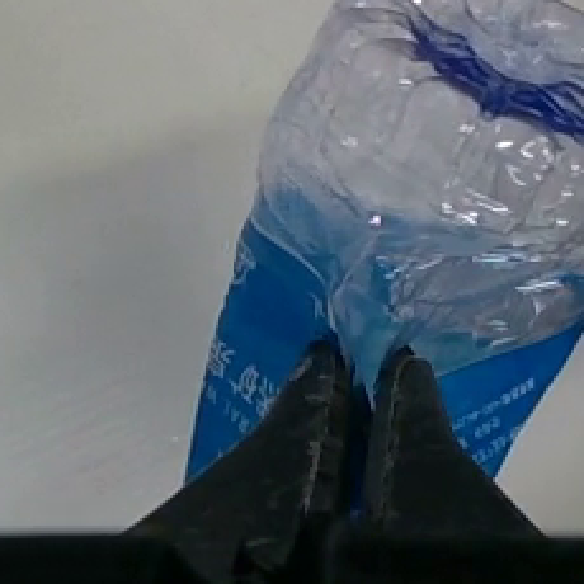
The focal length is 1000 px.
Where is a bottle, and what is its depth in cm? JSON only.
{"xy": [465, 158], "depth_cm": 13.9}
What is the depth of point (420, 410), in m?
0.117
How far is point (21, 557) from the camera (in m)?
0.034
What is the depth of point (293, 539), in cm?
8.0
